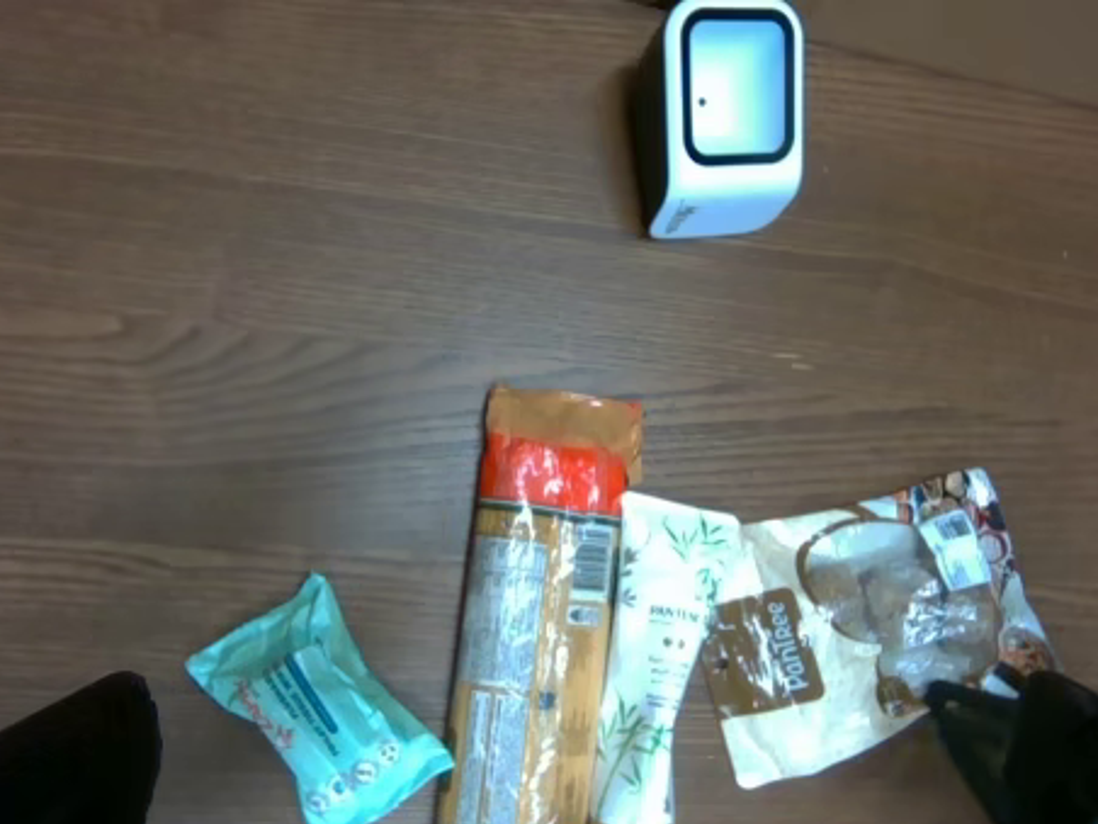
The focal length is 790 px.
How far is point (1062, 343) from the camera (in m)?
0.59
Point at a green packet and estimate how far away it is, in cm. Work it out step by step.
Position in the image: (285, 676)
Edges: (253, 620), (388, 810)
Size in the image = √((388 - 253)² + (810 - 620)²) = 233 px
Real size ≈ 12.5 cm
Depth = focal length × real size / size in the image = 790 × 12.5 / 233 = 42.4 cm
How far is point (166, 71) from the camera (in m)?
0.46
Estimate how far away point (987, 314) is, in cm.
58.0
